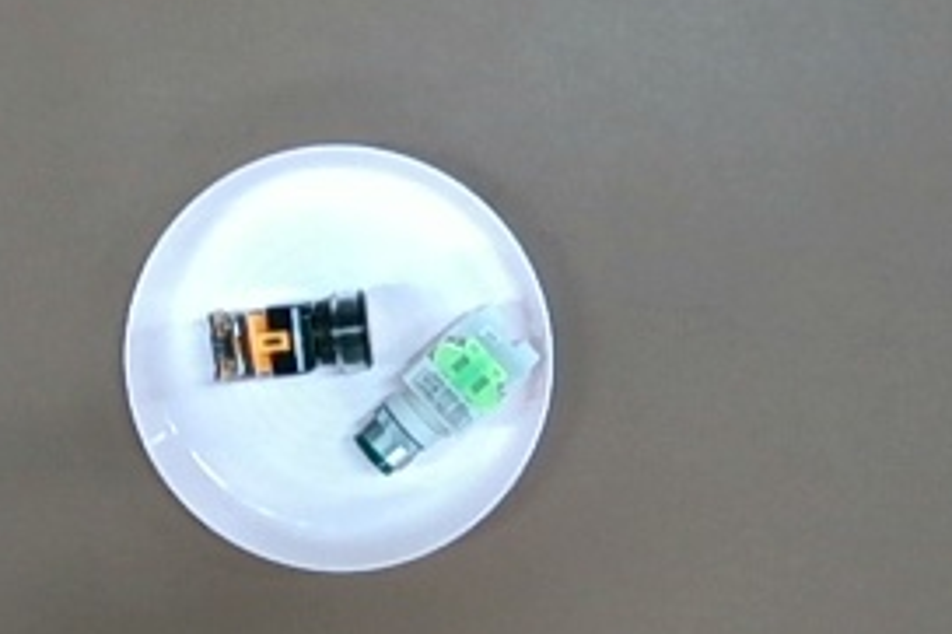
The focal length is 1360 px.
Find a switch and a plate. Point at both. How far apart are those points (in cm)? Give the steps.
Switch: at (295, 334), depth ≈ 57.4 cm
Plate: at (288, 516), depth ≈ 59.9 cm
Offset in the image plane ≈ 8.0 cm
Depth offset = 59.9 - 57.4 = 2.5 cm
Straight-line distance = sqrt(offset in the image plane^2 + depth offset^2) = sqrt(8.0^2 + 2.5^2) = 8.4 cm
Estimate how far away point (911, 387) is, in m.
0.584
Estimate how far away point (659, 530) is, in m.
0.598
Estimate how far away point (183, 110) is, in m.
0.590
